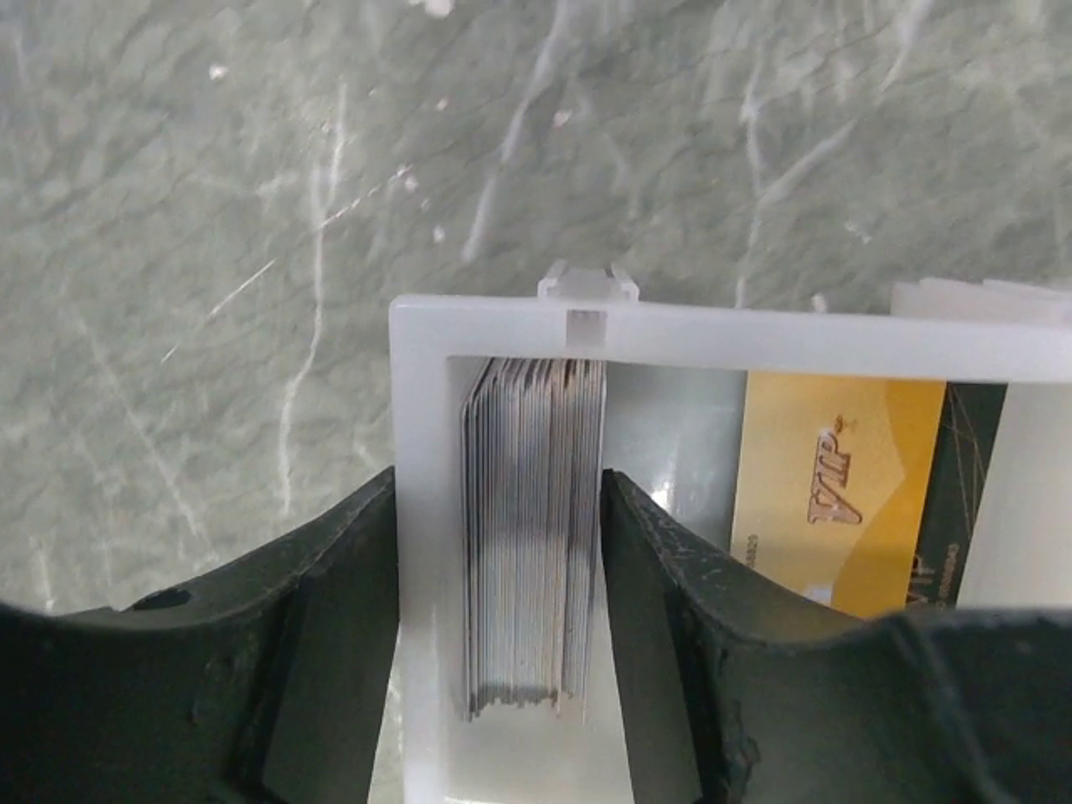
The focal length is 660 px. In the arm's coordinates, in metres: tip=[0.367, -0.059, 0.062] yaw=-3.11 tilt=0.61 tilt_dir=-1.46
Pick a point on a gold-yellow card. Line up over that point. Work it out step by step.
Gold-yellow card: pixel (834, 448)
Where the gripper would land: (541, 482)
Offset right in the picture ~ 0.081 m
Offset up in the picture ~ -0.004 m
Picture right, in the arm's axes = (cos(yaw), sin(yaw)) = (cos(-3.11), sin(-3.11)) = (-1.000, -0.032)
Picture up, in the arm's axes = (-sin(yaw), cos(yaw)) = (0.032, -1.000)
Move = offset right * picture right + offset up * picture up = 0.081 * (-1.000, -0.032) + (-0.004) * (0.032, -1.000) = (-0.081, 0.001) m
New position = tip + move = (0.367, -0.059) + (-0.081, 0.001) = (0.286, -0.058) m
Length of the move = sqrt((-0.081)**2 + 0.001**2) = 0.081 m
Lined up before moving (within 0.02 m)? 0.081 >= 0.02, so no
